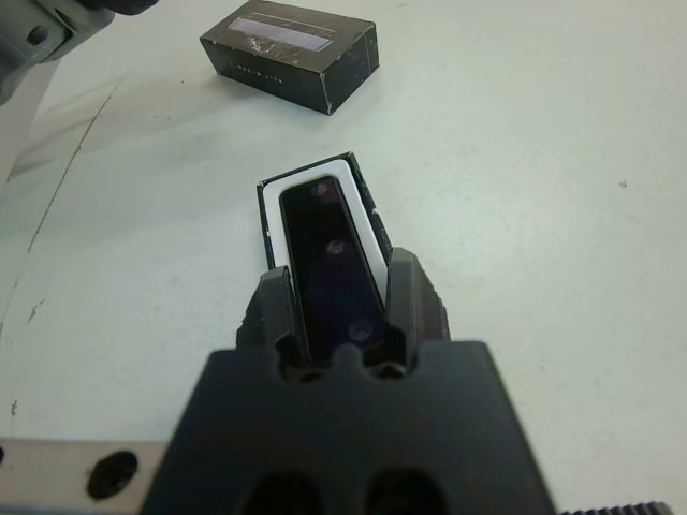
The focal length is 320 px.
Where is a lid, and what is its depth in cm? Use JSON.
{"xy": [290, 54], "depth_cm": 17.9}
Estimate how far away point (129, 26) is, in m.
0.29
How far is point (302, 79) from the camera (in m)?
0.18
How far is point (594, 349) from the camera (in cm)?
11.1
